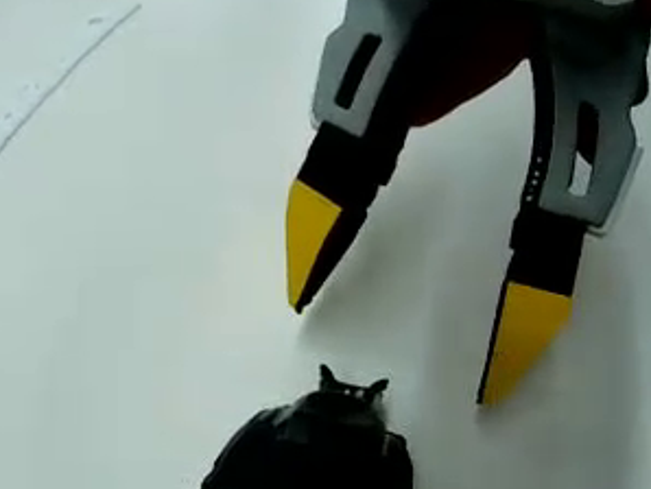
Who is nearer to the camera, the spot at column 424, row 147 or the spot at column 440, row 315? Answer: the spot at column 440, row 315
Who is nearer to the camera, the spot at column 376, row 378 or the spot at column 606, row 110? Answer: the spot at column 606, row 110
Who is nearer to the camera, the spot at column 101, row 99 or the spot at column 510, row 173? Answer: the spot at column 510, row 173
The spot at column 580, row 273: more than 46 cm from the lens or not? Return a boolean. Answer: false
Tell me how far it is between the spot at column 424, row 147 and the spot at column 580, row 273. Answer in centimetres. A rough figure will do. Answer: 11 cm
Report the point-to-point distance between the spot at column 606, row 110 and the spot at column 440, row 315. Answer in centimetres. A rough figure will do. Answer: 11 cm
